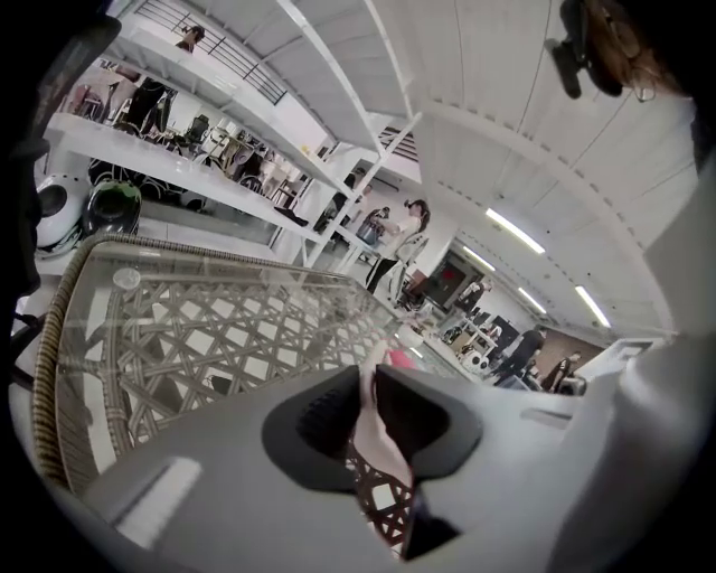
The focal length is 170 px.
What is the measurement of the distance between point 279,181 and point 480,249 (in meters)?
5.693

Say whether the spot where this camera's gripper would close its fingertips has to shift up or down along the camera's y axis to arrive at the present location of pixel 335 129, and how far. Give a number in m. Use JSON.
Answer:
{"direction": "up", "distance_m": 1.358}

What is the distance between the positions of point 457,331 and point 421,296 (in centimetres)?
128.6

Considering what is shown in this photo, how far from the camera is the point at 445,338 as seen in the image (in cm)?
364.2

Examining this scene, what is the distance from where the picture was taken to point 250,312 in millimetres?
193

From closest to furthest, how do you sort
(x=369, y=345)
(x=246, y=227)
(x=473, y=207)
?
(x=369, y=345) < (x=246, y=227) < (x=473, y=207)

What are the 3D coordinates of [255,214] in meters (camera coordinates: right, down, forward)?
(-0.569, -0.376, 0.786)

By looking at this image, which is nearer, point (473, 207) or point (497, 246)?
point (473, 207)

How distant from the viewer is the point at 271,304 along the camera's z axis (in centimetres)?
23.3

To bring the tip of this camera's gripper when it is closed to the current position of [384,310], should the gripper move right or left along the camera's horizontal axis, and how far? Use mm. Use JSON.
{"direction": "right", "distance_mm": 65}

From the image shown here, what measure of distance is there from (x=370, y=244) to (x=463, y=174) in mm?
2386

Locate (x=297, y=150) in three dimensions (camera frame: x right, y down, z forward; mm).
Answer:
(-339, -707, 722)

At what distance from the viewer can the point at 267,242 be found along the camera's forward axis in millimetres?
1595

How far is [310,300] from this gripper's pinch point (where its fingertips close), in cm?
23.3

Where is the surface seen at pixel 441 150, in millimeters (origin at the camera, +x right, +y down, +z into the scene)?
(1405, -2335, 2320)

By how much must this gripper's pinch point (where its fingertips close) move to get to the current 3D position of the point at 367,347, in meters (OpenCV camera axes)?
(0.004, 0.066, 0.192)

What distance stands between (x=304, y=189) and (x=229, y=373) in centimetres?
173.7

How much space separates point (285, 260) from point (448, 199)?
13.191ft

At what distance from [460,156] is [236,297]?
134.20 inches

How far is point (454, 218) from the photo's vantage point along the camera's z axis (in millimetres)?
4275

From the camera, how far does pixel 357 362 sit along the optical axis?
0.815 feet

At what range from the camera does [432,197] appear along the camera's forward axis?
408.7cm

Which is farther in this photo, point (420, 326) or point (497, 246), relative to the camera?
point (497, 246)

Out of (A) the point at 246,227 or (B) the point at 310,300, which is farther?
(A) the point at 246,227

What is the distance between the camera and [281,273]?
316mm

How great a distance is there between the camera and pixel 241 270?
0.237 metres

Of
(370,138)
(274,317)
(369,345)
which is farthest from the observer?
(370,138)
